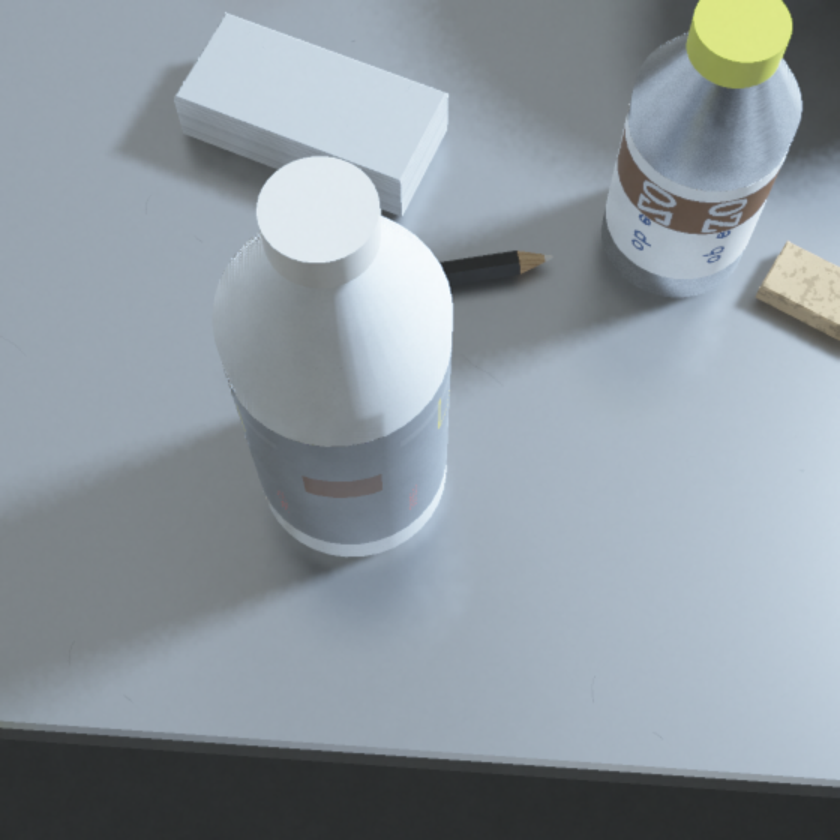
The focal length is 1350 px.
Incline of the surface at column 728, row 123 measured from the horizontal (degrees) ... 59
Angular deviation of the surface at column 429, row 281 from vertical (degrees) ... 30
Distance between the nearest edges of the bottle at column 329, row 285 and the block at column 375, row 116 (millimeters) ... 74
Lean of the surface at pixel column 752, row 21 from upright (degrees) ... 90
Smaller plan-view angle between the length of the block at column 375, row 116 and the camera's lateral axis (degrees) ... 24
